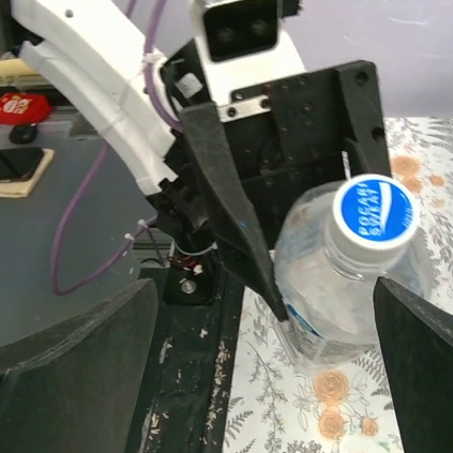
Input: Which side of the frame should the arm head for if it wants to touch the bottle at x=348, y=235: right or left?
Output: right
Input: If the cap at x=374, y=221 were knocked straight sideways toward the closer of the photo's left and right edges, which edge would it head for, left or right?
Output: right
